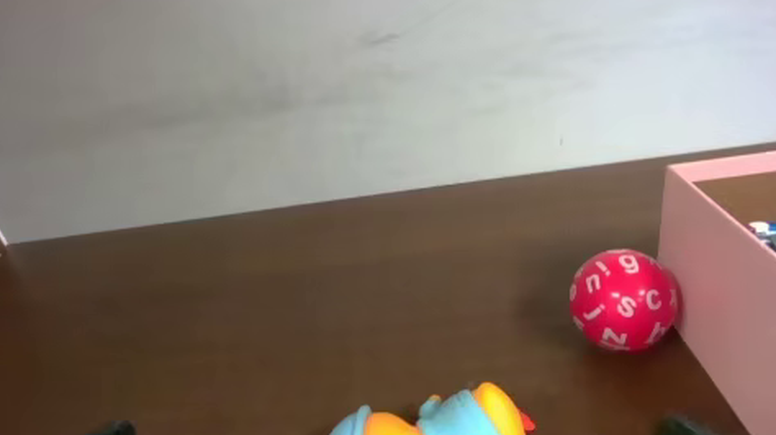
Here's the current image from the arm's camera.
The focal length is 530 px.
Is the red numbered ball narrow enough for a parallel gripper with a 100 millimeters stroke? Yes.
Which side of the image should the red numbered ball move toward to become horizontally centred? Left.
